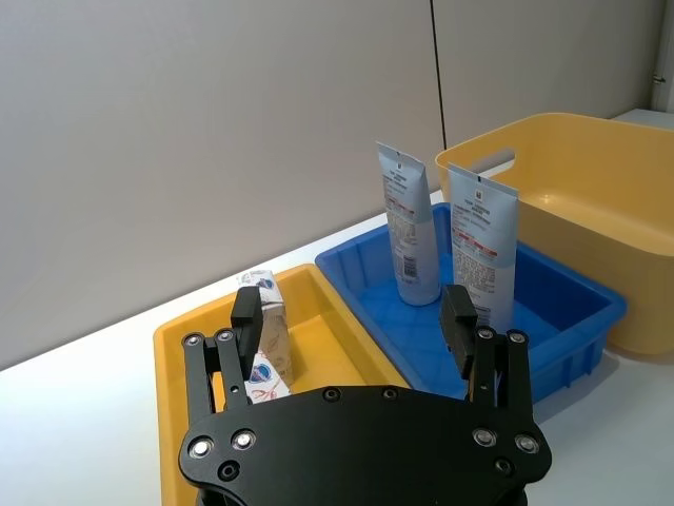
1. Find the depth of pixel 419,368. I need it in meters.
Close to 0.406 meters.
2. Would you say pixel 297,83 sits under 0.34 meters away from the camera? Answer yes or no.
no
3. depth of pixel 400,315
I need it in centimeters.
Close to 47.5 centimeters.
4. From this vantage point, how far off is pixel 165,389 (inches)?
14.2 inches from the camera.
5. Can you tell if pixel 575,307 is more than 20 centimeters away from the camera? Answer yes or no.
yes
